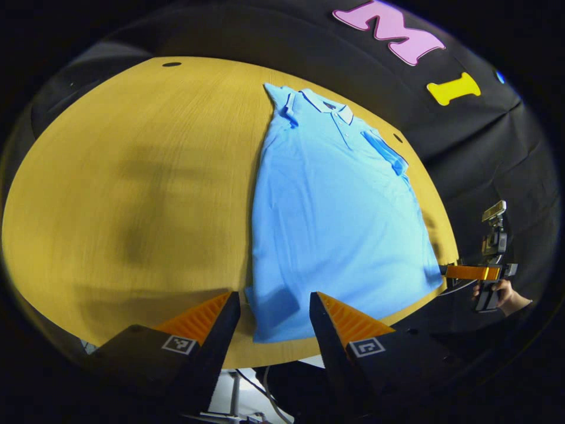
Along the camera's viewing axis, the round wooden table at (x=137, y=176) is 0.137 m out.
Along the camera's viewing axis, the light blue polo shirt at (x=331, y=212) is 0.221 m out.
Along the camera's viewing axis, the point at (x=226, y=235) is 0.153 m out.
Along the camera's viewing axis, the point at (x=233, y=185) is 0.180 m out.
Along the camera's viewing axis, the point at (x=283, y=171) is 0.218 m out.
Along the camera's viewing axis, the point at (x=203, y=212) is 0.153 m out.
